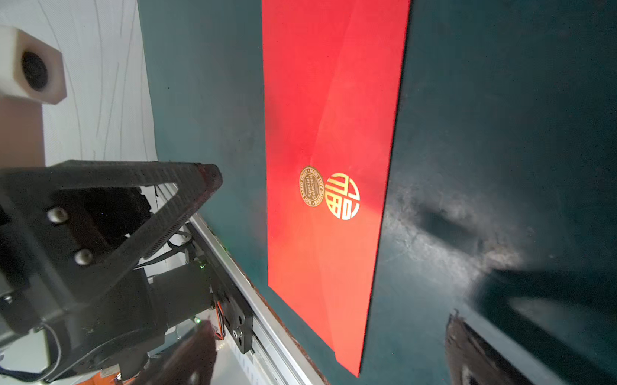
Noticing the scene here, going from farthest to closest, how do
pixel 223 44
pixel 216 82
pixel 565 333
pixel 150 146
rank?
pixel 150 146, pixel 216 82, pixel 223 44, pixel 565 333

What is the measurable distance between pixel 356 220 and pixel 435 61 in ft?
0.263

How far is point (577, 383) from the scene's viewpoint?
3.06 inches

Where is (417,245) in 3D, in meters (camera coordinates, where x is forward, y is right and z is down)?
(0.114, 0.052, 0.023)

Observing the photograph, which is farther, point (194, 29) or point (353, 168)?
point (194, 29)

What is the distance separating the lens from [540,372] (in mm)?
85

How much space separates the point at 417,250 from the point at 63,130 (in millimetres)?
548

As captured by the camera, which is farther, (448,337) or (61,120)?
(61,120)

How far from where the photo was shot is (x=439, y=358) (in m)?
0.116

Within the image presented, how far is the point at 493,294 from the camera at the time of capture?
9.3cm

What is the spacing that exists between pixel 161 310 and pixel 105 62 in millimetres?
374

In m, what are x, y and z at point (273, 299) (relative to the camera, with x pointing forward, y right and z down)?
(0.235, -0.031, 0.093)

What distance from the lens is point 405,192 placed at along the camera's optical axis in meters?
0.114

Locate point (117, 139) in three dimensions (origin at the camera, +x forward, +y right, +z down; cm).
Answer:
(46.8, -33.7, -8.8)

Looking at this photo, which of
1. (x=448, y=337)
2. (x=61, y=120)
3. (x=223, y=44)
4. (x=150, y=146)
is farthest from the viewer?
(x=150, y=146)

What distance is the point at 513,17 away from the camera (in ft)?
0.244

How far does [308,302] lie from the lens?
0.626 feet

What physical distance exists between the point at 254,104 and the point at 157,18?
246mm

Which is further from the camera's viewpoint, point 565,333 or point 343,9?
point 343,9

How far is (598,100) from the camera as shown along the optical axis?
6.4 centimetres

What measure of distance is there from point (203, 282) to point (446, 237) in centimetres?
30.0

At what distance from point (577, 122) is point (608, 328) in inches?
2.35

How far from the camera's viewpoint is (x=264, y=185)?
0.689 feet
